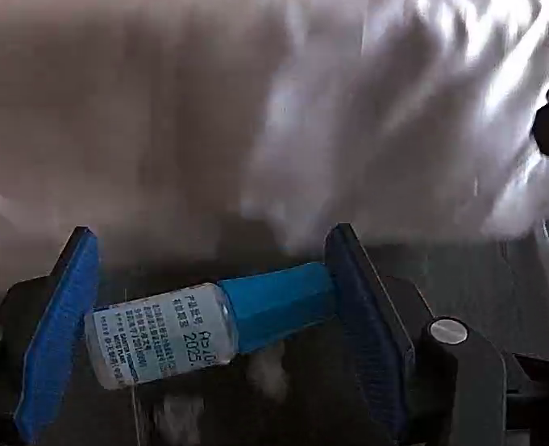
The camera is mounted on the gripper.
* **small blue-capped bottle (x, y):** column 205, row 331
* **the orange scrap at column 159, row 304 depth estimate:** no orange scrap visible
